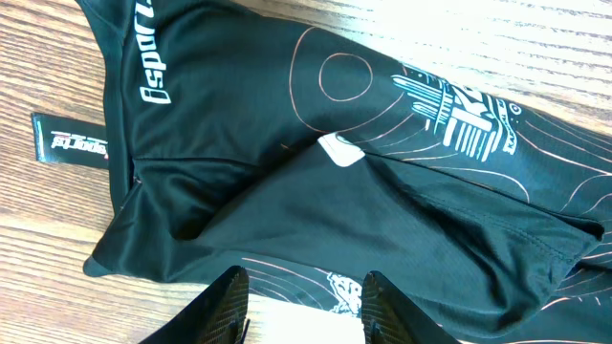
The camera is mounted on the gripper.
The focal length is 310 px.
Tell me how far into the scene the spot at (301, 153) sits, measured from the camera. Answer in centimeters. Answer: approximately 17.8 cm
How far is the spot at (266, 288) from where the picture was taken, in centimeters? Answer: approximately 23.3 cm
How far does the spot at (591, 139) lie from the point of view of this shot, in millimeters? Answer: approximately 171 mm
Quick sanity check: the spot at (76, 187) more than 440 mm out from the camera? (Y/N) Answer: N
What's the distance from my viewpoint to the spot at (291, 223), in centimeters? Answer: approximately 18.8 cm
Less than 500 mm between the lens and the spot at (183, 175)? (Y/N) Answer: Y
